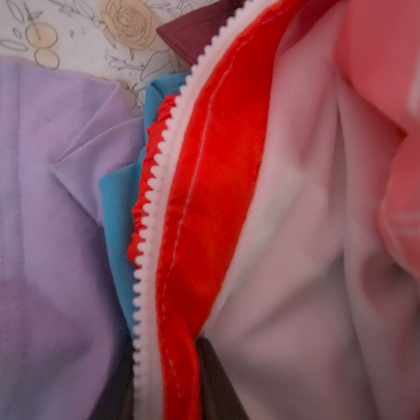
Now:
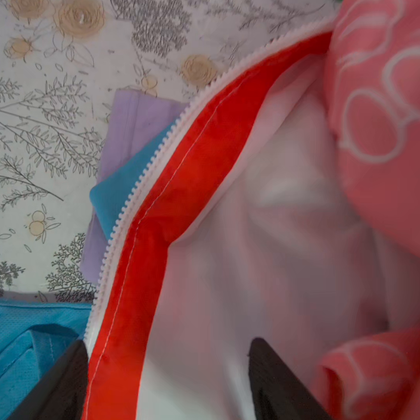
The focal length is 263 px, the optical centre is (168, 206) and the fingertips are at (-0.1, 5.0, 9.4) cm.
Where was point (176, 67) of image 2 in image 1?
[92, 13]
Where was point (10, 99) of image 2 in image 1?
out of view
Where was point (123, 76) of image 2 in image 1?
out of view
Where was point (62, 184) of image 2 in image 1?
out of view
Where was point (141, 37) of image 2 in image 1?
out of view
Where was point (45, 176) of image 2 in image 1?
out of view
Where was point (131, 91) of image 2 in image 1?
[0, 58]
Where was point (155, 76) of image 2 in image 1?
[53, 25]
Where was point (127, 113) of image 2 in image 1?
out of view
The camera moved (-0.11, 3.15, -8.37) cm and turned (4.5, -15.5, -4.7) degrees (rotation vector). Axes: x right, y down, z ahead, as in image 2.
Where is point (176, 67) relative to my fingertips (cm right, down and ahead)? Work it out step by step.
Same point in image 1: (92, 13)
Lens distortion: small, but non-square pixels can throw off triangulation
Estimated depth ≈ 21.9 cm
Right of the camera ≈ 0.7 cm
Down from the camera ≈ -10.8 cm
Offset = (right, down, depth) - fingertips = (0.7, -10.8, 21.9) - (-0.1, 5.0, 9.4) = (0.8, -15.8, 12.5) cm
Would closing now pinch that exact spot? no
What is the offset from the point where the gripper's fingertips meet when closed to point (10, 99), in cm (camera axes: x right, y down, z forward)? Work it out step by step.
Same point in image 1: out of view, so can't triangulate
Estimated depth ≈ 20.0 cm
Right of the camera ≈ -12.1 cm
Down from the camera ≈ -7.7 cm
Offset = (right, down, depth) - fingertips = (-12.1, -7.7, 20.0) - (-0.1, 5.0, 9.4) = (-12.0, -12.7, 10.6) cm
Would closing now pinch that exact spot? no
